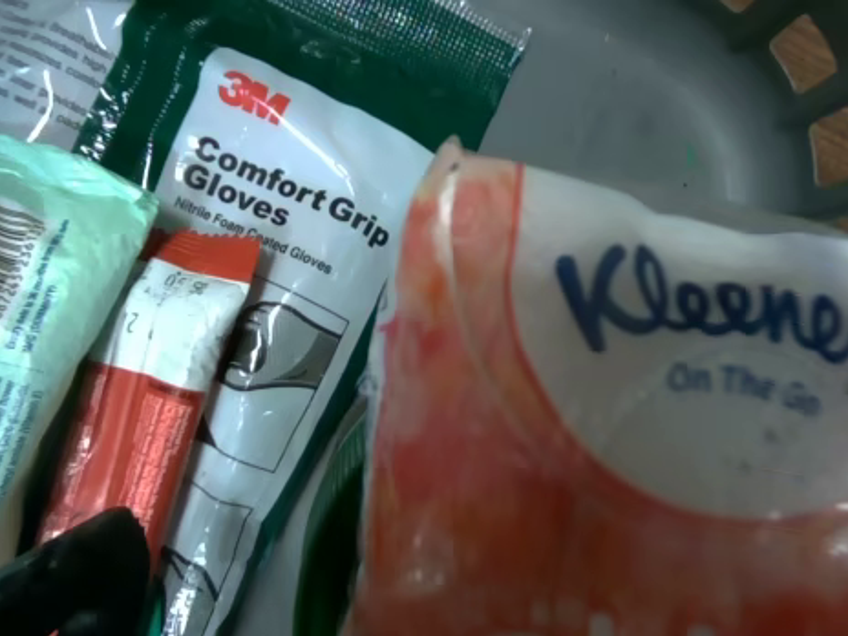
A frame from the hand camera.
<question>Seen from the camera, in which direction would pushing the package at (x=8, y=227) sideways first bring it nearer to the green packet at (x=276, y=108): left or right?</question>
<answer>right</answer>
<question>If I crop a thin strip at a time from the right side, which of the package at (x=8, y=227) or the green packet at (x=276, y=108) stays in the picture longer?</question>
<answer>the package</answer>
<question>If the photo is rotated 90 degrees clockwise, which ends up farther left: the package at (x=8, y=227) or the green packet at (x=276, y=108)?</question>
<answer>the package</answer>
